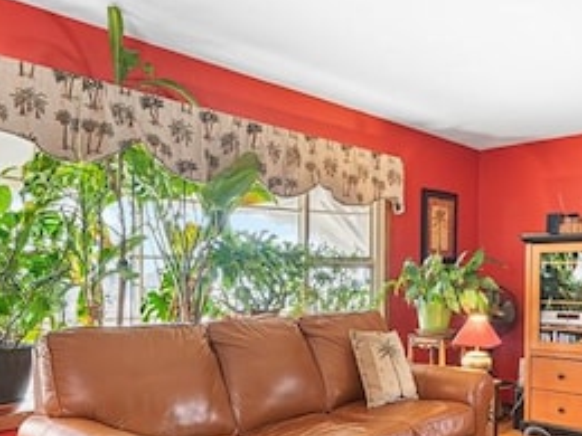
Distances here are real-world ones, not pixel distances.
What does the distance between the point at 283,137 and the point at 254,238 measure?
65cm

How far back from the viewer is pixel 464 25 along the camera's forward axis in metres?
2.90

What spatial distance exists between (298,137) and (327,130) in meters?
0.39

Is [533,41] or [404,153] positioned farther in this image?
[404,153]

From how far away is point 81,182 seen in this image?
315 centimetres

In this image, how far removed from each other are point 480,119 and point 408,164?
2.17 ft

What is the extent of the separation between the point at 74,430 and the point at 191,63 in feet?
6.96

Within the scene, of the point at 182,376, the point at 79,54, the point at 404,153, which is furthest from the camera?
the point at 404,153

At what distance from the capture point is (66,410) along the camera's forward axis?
236 cm

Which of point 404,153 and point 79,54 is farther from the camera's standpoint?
point 404,153

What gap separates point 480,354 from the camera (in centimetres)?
394

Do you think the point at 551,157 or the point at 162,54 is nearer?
the point at 162,54

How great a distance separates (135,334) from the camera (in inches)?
105

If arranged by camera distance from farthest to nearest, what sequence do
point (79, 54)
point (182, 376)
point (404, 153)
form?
point (404, 153)
point (79, 54)
point (182, 376)

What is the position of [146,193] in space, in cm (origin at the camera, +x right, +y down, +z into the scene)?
(-72, -11, 337)

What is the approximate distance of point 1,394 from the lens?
2.79m

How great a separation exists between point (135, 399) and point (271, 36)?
187 centimetres

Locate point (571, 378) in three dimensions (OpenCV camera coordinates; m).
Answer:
(1.97, 1.12, 3.85)

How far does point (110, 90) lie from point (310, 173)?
1296 mm

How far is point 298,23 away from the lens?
3.03 m

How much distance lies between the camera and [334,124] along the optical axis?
14.0 ft

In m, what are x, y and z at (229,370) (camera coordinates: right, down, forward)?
(-0.26, 0.71, 2.79)

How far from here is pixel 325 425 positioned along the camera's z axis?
2.61 m
